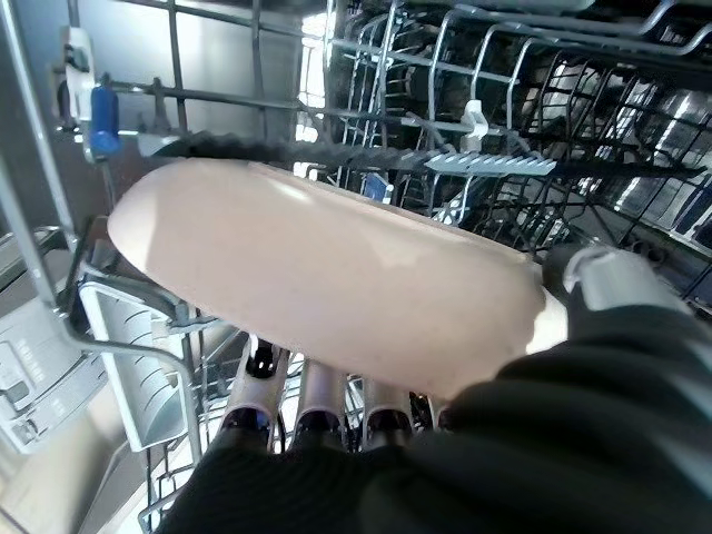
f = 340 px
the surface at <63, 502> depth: 29.2 cm
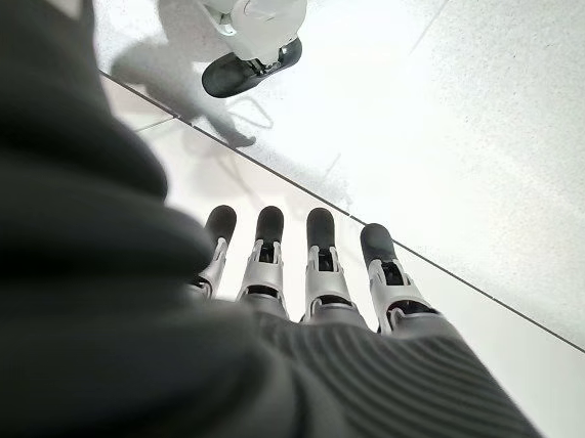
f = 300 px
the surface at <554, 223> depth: 73.2 cm
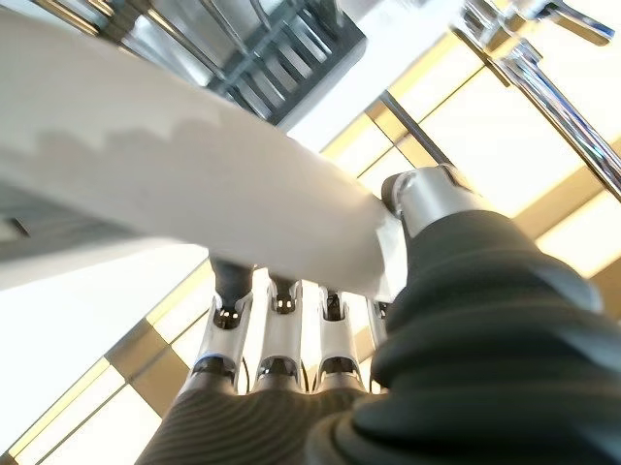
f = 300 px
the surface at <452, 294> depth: 5.0 cm
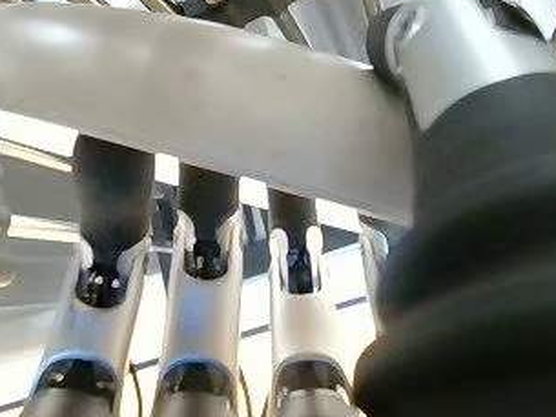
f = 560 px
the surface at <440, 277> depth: 5.5 cm
